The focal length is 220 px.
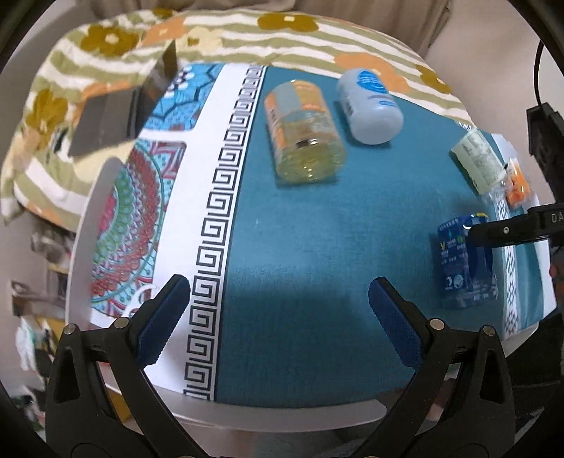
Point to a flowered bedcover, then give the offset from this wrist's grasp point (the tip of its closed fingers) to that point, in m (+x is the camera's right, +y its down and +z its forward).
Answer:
[246, 31], offset (-0.134, -0.765, 0.489)

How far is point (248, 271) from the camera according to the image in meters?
0.167

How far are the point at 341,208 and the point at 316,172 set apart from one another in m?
0.041

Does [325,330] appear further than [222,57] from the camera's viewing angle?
No

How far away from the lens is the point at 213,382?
0.129 meters

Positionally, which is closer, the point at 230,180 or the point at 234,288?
the point at 234,288

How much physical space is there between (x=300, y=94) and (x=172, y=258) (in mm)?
174

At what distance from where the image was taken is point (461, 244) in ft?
0.491

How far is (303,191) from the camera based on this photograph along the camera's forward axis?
196mm

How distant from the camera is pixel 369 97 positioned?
17.8cm

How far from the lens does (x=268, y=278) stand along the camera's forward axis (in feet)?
0.547

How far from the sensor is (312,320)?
0.519 ft

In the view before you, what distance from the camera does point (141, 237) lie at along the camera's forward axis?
165mm

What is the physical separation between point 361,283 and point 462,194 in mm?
208

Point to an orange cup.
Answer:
[516,183]

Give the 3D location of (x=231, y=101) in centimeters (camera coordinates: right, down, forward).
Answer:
(-5.8, -13.7, 22.8)

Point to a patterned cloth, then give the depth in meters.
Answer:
[140,211], 0.172 meters

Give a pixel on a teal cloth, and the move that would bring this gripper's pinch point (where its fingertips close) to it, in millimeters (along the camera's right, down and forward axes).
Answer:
[310,218], offset (26, -33, 57)

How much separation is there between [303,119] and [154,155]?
0.155 meters

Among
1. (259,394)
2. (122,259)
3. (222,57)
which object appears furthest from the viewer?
(222,57)

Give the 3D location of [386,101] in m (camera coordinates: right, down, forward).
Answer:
(0.105, -0.114, 0.174)

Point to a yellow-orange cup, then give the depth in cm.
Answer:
[302,130], 15.1 cm

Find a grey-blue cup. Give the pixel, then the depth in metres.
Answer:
[368,105], 0.177 metres
